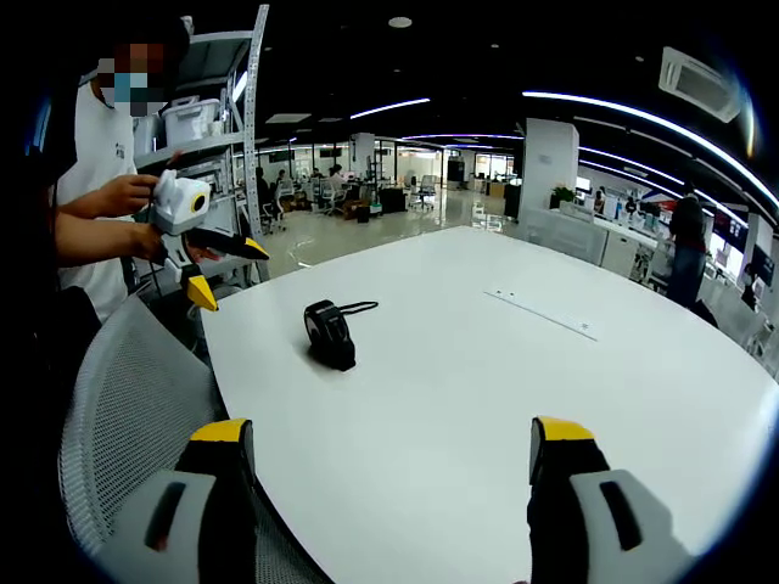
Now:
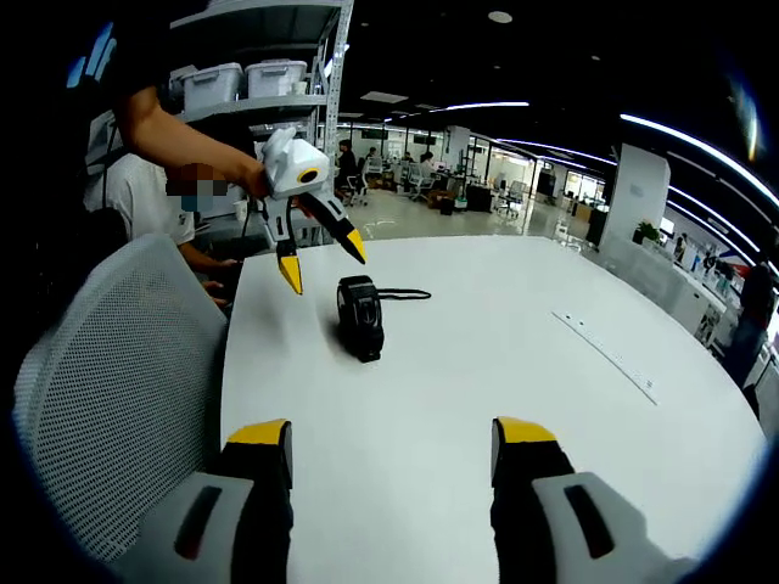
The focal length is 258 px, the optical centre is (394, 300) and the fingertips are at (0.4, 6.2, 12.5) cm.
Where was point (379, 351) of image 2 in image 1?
[354, 360]
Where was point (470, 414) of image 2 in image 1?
[450, 402]
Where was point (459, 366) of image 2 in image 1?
[422, 355]
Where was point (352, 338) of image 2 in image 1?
[328, 354]
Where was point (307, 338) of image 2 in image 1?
[286, 364]
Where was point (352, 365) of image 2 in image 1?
[334, 377]
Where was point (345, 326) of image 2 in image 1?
[317, 346]
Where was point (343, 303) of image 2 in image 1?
[314, 327]
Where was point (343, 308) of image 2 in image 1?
[314, 331]
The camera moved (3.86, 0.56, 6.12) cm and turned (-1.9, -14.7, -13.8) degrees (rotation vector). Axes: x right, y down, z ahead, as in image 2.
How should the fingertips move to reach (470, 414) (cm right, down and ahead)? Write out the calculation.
In image 1: (450, 402)
Lens distortion: too large to triangulate
Estimated depth ≈ 25.8 cm
Right of the camera ≈ 8.4 cm
Down from the camera ≈ 12.6 cm
Offset = (right, down, depth) − fingertips = (8.4, 12.6, 25.8) − (0.4, 6.2, 12.5) = (8.0, 6.4, 13.3) cm
Between the fingers? no
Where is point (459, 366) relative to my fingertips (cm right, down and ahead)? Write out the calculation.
In image 1: (422, 355)
Lens distortion: too large to triangulate
Estimated depth ≈ 32.3 cm
Right of the camera ≈ 8.5 cm
Down from the camera ≈ 8.7 cm
Offset = (right, down, depth) − fingertips = (8.5, 8.7, 32.3) − (0.4, 6.2, 12.5) = (8.1, 2.5, 19.8) cm
Between the fingers? no
